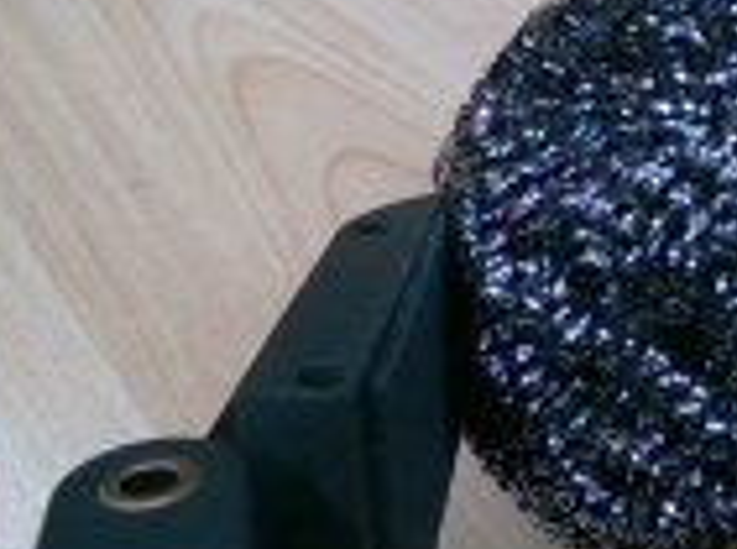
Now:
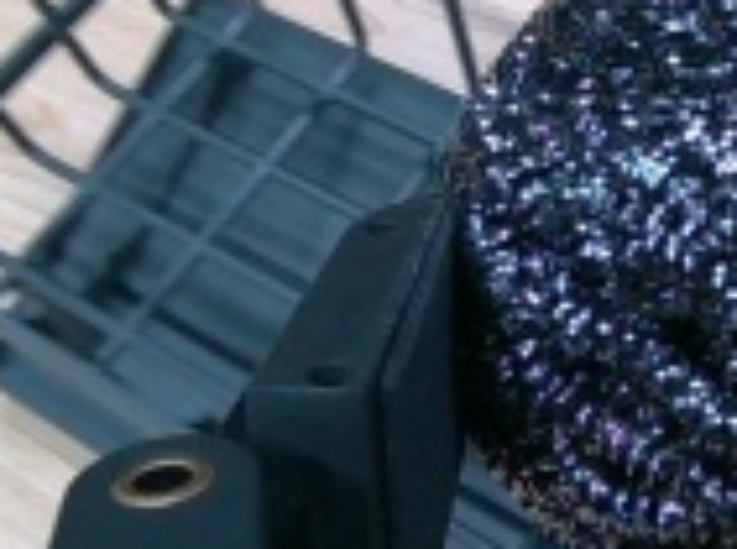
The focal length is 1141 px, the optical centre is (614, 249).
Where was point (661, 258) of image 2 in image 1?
moved
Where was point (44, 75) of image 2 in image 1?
out of view
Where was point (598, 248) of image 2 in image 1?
moved
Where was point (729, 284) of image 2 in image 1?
moved
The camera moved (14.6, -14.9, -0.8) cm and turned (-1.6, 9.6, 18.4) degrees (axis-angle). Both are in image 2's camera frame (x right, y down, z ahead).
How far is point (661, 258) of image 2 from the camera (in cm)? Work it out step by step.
Same point in image 1: it moved, so can't triangulate
Depth by eye ~ 8.0 cm
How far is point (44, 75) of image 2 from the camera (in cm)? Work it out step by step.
Same point in image 1: out of view, so can't triangulate
Depth by eye ~ 28.6 cm
